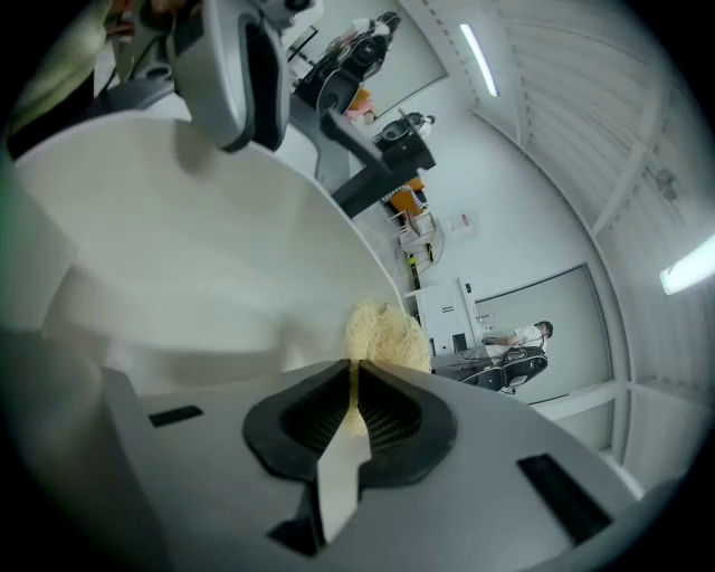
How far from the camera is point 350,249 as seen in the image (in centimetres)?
14.4

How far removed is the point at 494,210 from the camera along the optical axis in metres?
2.083

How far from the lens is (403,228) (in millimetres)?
2886

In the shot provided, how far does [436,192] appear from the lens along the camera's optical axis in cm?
280.1

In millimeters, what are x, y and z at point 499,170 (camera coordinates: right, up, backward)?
(2436, 1876, -2052)

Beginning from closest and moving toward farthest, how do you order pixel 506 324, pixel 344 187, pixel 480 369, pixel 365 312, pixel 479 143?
pixel 365 312
pixel 344 187
pixel 480 369
pixel 506 324
pixel 479 143

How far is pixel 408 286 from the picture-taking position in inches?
95.55

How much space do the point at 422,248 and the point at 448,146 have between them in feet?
8.191

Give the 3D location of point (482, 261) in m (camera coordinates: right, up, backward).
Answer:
(1.820, 0.262, -2.127)

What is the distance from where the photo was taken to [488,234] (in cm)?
211.1

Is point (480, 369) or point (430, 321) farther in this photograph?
point (430, 321)

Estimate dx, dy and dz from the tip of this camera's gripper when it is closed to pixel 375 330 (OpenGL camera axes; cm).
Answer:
(2.0, 1.7, -1.1)

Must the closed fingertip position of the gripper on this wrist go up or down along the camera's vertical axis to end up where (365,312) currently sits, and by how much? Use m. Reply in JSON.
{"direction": "up", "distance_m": 0.029}

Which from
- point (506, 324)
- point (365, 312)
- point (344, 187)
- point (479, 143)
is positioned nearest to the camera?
point (365, 312)

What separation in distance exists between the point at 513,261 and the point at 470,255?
624 millimetres

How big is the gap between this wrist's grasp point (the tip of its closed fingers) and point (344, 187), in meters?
0.248

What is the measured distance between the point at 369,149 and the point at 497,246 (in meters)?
2.754

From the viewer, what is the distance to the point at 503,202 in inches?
78.64

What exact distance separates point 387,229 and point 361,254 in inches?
100.14

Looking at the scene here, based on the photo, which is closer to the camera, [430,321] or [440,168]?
[430,321]

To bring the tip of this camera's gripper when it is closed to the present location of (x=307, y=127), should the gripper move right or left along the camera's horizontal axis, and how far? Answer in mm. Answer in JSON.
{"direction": "left", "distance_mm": 121}

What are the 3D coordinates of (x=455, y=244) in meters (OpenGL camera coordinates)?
(1.549, 0.568, -2.421)

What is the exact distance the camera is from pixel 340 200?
9.99 inches

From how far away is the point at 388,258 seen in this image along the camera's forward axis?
2.227 m

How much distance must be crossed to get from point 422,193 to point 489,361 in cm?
301.3

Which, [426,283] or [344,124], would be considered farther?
[426,283]

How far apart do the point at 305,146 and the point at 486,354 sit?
75.65 inches
